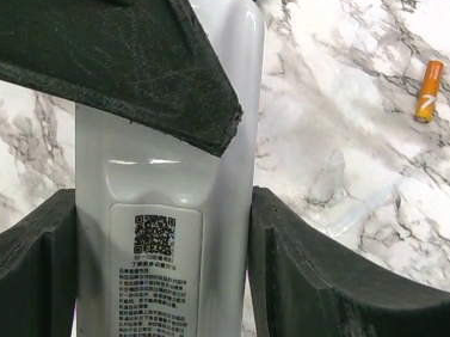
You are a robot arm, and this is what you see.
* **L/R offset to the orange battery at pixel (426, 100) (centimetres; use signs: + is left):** -16.7
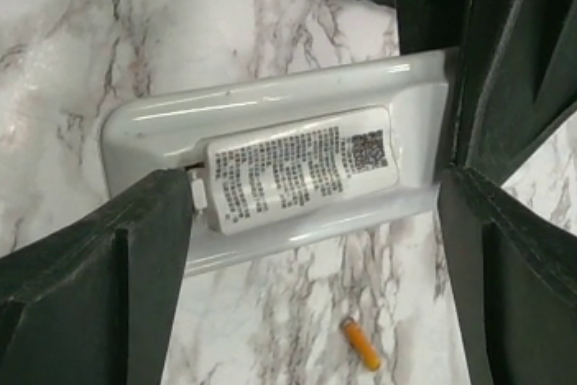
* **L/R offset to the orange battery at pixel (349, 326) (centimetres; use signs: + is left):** -1.2
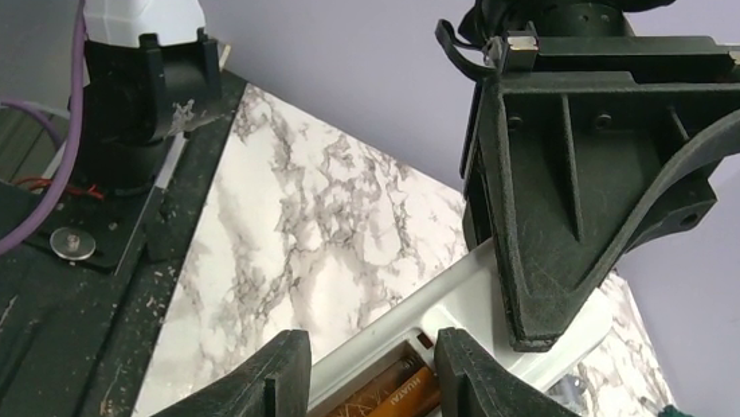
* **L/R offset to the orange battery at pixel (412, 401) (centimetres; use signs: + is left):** -1.1
